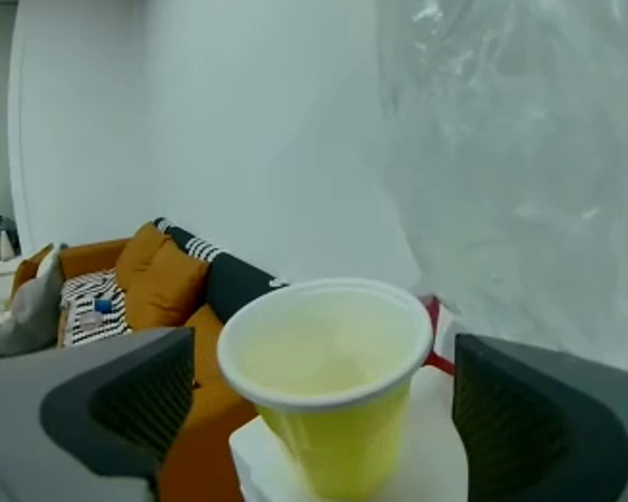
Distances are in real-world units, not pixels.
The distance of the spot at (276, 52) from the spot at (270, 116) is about 163 mm.
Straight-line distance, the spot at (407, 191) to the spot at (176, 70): 1304 mm.
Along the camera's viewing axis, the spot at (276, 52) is 611 mm out.
